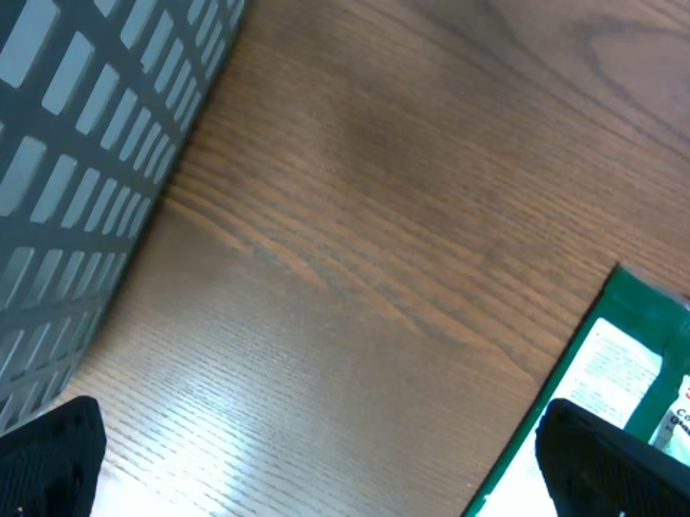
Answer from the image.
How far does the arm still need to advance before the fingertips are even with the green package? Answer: roughly 18.4 centimetres
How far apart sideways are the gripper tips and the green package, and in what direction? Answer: 23.5 centimetres right
